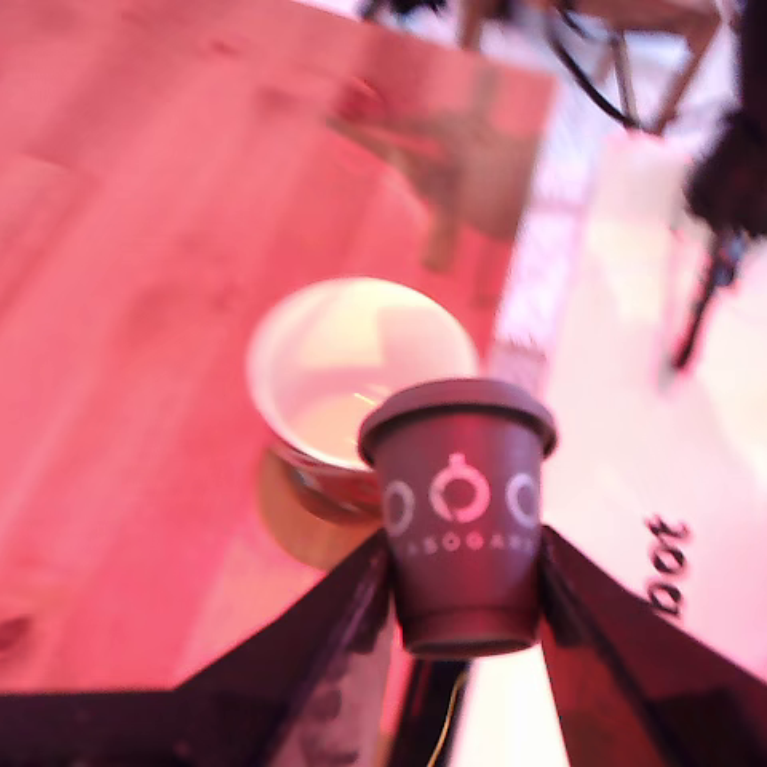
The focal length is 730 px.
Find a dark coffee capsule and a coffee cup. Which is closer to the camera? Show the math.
Dark coffee capsule: pixel (460, 510), depth: about 10.7 cm
Coffee cup: pixel (357, 374), depth: about 31.5 cm
Comparison: 10.7 < 31.5
Closer to the camera: dark coffee capsule
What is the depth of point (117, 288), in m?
0.358
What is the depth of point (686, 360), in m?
0.371
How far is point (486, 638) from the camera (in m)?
0.103
